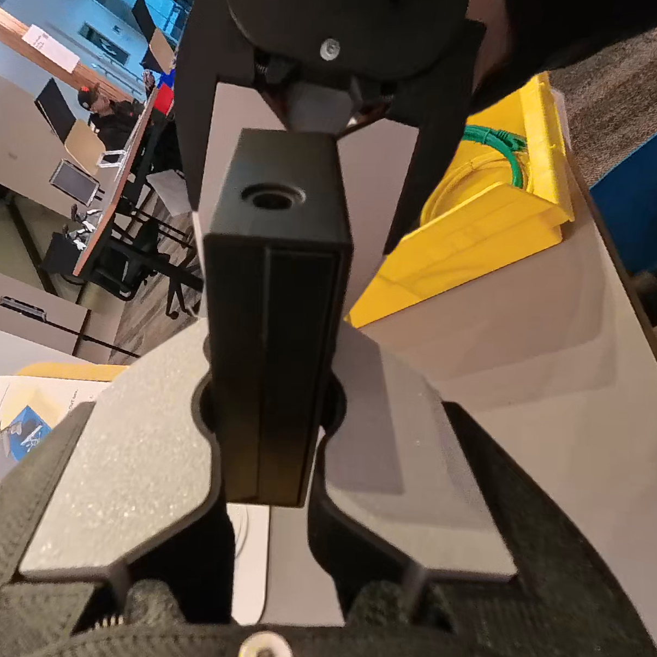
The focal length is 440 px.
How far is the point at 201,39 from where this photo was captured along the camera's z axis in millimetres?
138

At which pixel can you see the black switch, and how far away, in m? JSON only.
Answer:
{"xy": [275, 343], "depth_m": 0.078}

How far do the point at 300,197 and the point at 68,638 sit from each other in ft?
0.239

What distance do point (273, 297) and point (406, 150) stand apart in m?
0.098

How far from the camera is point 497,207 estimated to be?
34.7 cm

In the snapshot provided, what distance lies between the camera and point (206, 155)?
0.474 ft

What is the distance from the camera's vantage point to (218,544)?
7.3cm

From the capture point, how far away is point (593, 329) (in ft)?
1.141

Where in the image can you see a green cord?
[518, 173]

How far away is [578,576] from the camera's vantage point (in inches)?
2.54

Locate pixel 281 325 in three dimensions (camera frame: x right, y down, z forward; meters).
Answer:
(-0.009, 0.000, 0.076)

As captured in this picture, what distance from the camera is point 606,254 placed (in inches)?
14.39

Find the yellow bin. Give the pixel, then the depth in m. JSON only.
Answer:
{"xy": [477, 241], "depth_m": 0.381}

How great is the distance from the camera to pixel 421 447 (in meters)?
0.083

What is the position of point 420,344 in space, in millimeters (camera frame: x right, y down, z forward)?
(87, 17, 463)

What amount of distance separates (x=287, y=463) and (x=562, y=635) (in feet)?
0.194

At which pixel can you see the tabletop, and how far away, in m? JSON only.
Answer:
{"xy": [584, 453], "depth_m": 0.316}
